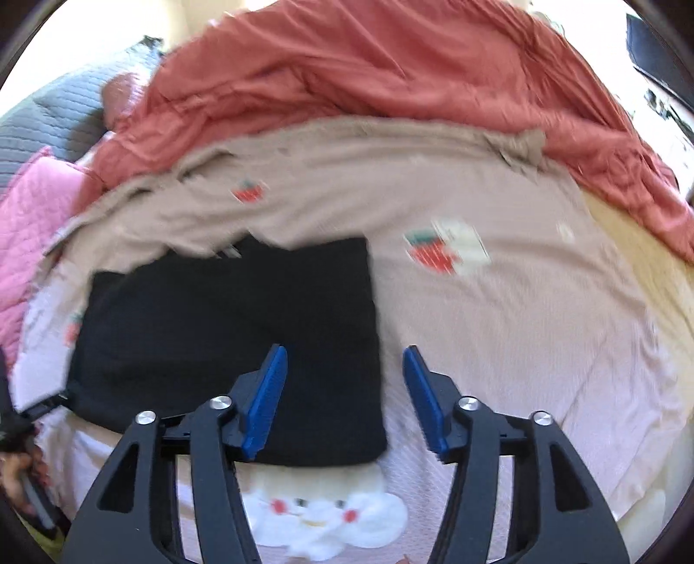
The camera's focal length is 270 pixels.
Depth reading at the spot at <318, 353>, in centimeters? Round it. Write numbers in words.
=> Twenty-two centimetres.
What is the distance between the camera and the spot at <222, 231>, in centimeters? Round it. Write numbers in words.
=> Thirty-four centimetres.
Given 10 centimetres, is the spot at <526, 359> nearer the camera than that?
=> No.
